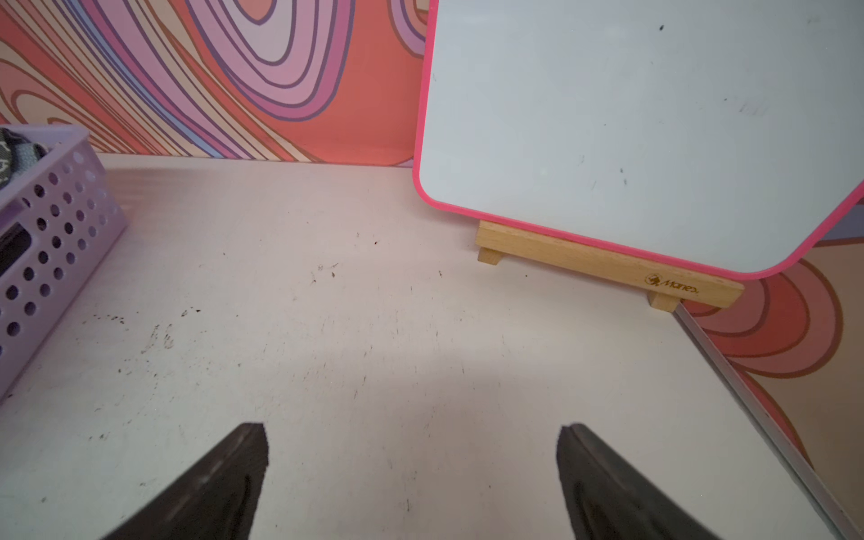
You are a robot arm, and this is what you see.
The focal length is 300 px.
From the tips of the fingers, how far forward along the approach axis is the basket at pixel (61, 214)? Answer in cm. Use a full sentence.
Looking down the gripper's axis, the fingertips are behind the basket at pixel (61, 214) by 14.4 cm.
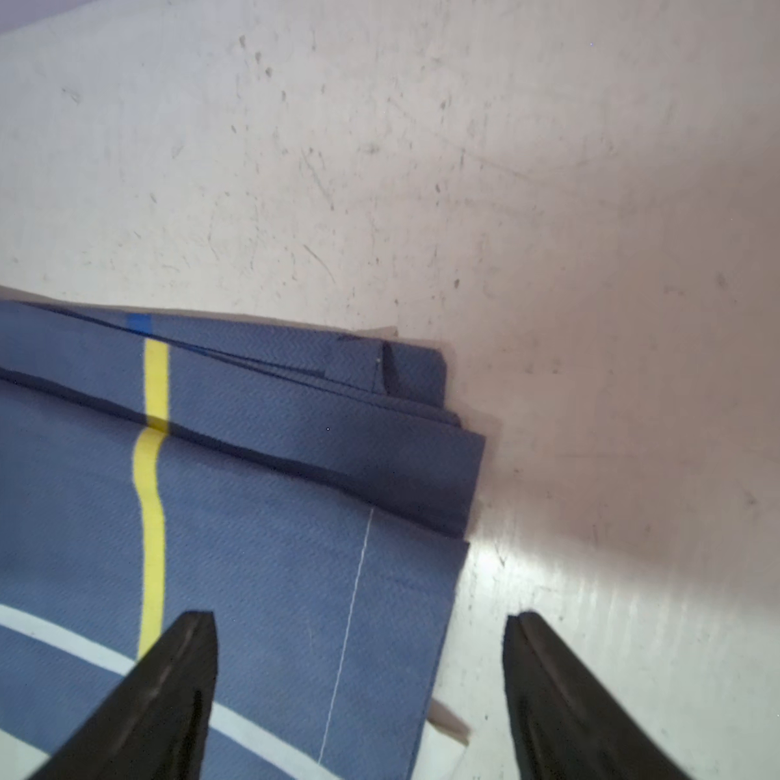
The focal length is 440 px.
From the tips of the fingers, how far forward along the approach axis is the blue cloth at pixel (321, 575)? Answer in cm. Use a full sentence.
Looking down the gripper's axis, the fingertips are behind the blue cloth at pixel (321, 575) by 3.7 cm.
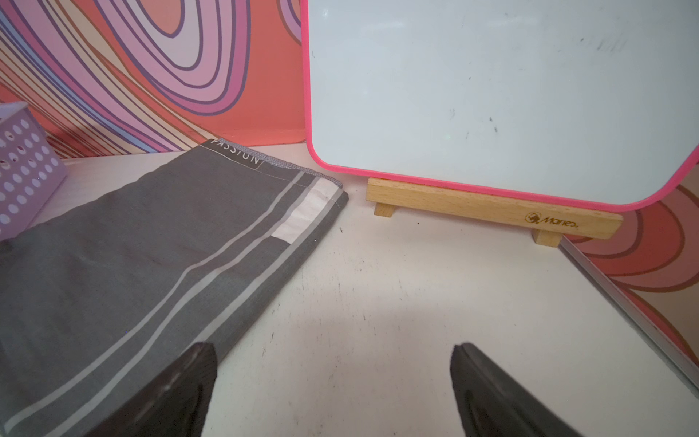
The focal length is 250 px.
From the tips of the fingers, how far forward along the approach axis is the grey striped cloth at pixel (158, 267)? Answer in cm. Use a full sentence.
Looking down the gripper's axis, the fingertips are behind the grey striped cloth at pixel (158, 267) by 9.7 cm.
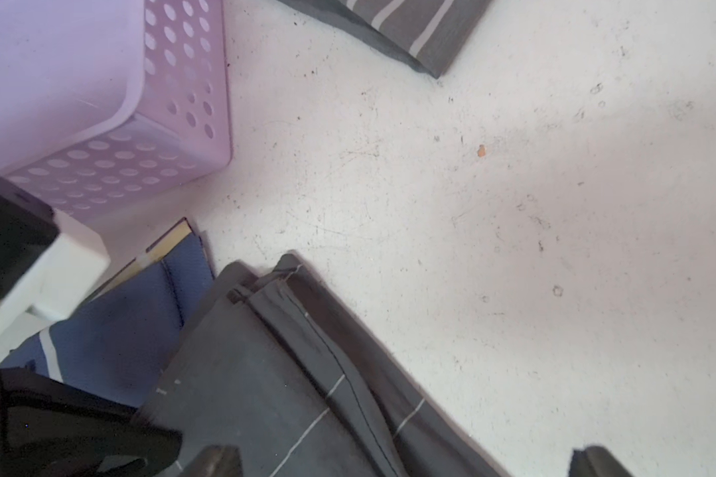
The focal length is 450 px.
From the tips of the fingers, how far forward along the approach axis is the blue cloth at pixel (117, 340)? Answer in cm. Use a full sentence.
Looking down the gripper's axis, the fingertips are behind the blue cloth at pixel (117, 340) by 15.6 cm.
